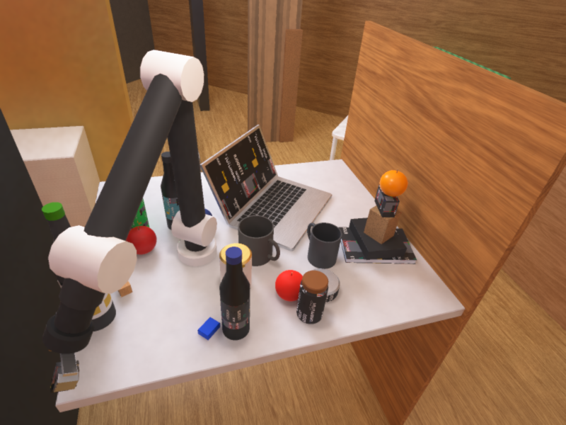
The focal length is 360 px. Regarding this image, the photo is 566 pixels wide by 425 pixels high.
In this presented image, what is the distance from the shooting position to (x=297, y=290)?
81.2cm

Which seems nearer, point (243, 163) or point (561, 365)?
point (243, 163)

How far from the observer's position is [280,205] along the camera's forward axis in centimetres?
113.3

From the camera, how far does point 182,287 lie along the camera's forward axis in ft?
2.827

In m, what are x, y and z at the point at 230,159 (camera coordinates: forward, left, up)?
(1.060, 0.157, 0.157)

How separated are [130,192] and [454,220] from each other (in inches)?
28.56

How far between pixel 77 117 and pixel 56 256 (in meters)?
1.404

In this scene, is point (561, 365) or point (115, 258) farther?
point (561, 365)

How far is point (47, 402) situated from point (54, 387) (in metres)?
0.706

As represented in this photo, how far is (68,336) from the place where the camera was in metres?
0.529

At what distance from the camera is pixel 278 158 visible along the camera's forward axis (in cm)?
284.3

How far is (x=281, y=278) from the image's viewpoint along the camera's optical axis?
82.4 centimetres

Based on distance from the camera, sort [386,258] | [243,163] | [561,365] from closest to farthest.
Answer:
1. [386,258]
2. [243,163]
3. [561,365]

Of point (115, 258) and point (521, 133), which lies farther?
point (521, 133)

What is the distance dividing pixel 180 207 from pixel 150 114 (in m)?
0.286

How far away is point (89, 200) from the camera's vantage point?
1603 mm

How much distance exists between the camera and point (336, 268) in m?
0.944

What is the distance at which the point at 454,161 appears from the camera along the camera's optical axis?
0.839 m

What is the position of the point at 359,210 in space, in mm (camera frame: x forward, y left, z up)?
(1156, -249, 6)

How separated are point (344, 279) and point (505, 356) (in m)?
1.142

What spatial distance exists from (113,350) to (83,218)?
109.5 centimetres

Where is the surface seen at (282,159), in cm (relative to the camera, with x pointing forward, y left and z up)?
(283.8, 0.3, 42.6)

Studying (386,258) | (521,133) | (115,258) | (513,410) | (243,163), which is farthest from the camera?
(513,410)
